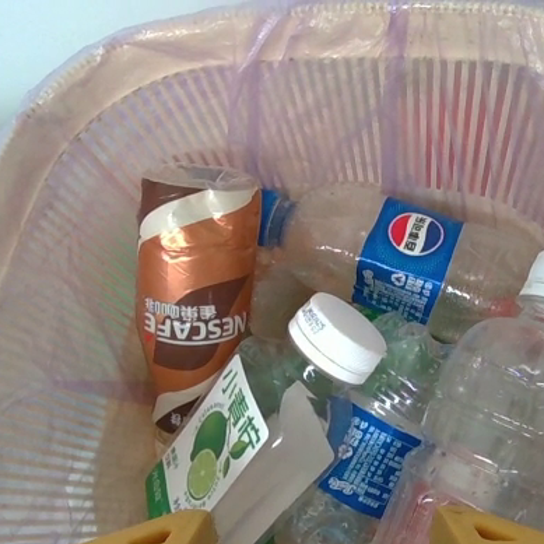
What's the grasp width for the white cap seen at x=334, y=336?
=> Something like 1.5 in.
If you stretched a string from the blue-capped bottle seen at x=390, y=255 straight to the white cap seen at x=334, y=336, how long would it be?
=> It's about 2.9 in.
